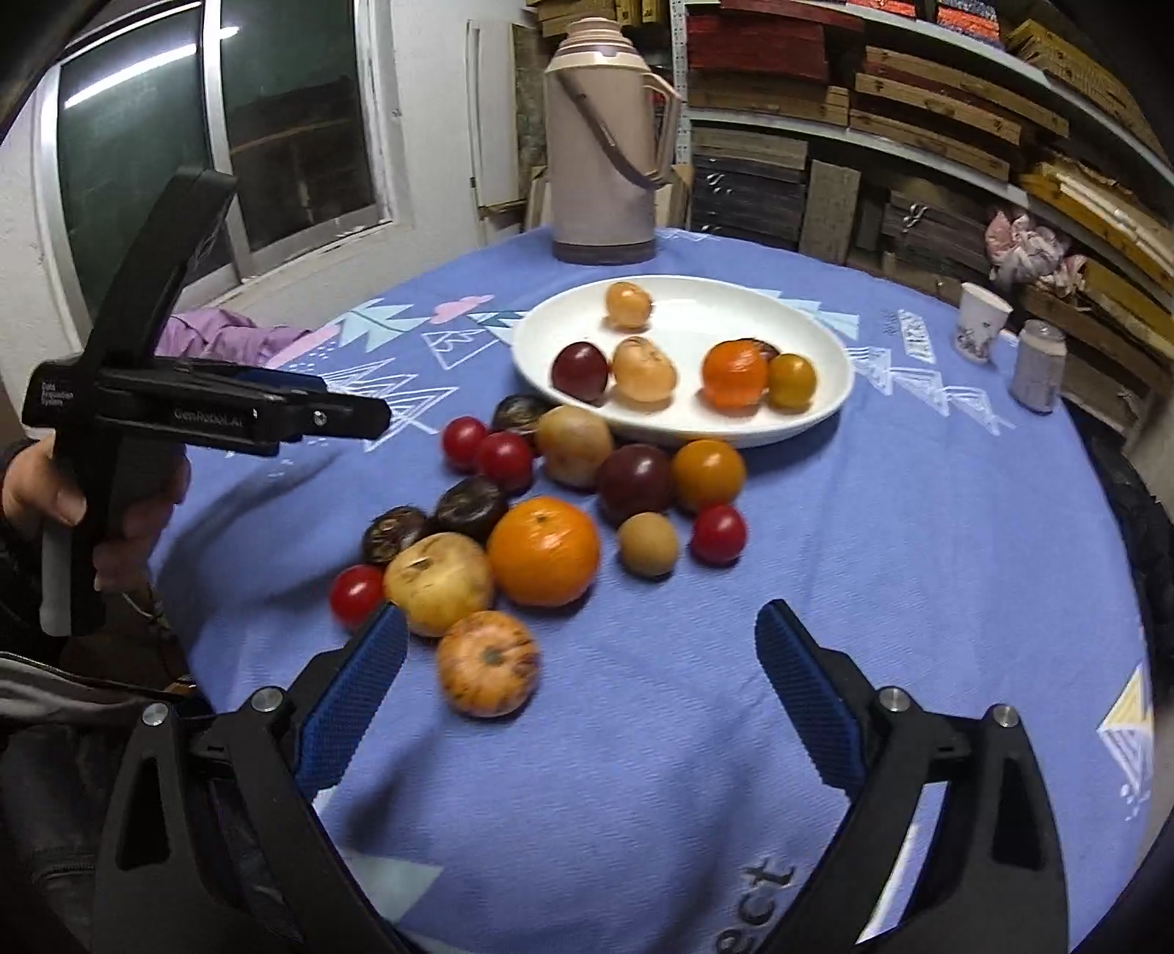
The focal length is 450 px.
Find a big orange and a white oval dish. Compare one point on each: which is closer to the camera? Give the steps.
Big orange: at (544, 548), depth ≈ 17.4 cm
White oval dish: at (695, 312), depth ≈ 39.7 cm
Comparison: 17.4 < 39.7
Closer: big orange
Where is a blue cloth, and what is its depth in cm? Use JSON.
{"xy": [939, 534], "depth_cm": 20.4}
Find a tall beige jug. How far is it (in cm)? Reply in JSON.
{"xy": [609, 160], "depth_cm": 46.3}
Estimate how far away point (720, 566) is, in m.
0.205
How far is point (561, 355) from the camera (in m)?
0.278
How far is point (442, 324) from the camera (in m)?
0.443
